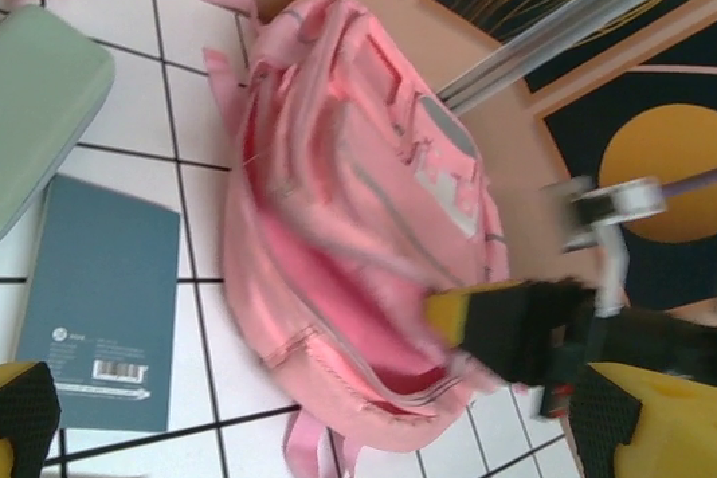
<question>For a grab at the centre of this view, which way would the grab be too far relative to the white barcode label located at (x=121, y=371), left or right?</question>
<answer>right</answer>
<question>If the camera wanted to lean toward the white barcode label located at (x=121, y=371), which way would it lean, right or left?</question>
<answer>left</answer>
